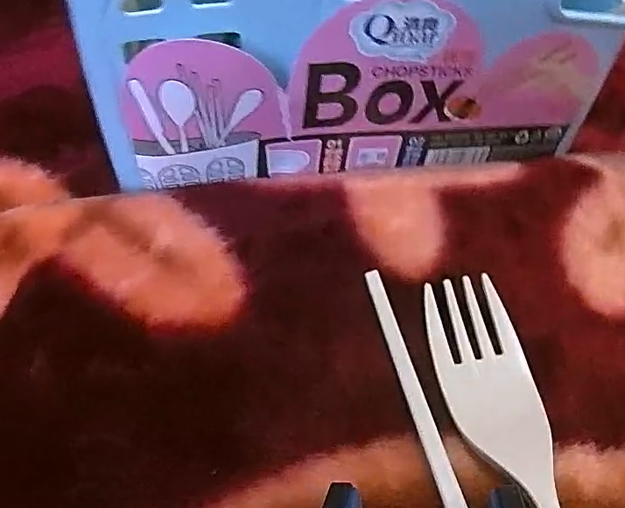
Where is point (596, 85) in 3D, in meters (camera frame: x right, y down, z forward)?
(0.103, -0.069, 0.180)

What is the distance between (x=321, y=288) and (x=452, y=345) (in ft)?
0.133

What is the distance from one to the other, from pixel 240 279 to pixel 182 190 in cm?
4.8

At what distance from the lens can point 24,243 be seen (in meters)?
0.169

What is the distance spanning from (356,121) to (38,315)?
4.62 inches

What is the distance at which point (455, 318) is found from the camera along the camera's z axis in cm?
14.3

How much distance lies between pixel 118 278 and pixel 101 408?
42mm

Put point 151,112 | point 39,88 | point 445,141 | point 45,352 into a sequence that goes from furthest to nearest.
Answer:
point 39,88, point 445,141, point 151,112, point 45,352

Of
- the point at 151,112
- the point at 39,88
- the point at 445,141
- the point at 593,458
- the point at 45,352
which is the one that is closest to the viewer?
the point at 593,458

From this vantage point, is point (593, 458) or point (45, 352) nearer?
point (593, 458)

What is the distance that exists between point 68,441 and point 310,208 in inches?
4.02

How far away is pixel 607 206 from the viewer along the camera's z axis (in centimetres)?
18.2

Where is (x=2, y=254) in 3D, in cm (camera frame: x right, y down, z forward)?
(-10.9, -0.5, 16.7)

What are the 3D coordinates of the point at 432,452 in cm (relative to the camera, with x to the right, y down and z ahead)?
(2.7, 4.6, 11.8)

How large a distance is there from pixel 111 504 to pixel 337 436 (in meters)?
0.060

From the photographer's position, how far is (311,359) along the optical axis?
0.140m

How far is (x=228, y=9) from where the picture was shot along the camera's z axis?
0.139 metres

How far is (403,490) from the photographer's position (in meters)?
0.118

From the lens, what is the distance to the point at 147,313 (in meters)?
0.150

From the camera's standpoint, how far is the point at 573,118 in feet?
0.633

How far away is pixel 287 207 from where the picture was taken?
0.178 meters

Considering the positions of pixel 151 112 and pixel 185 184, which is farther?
pixel 185 184

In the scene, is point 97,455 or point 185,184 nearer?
point 97,455
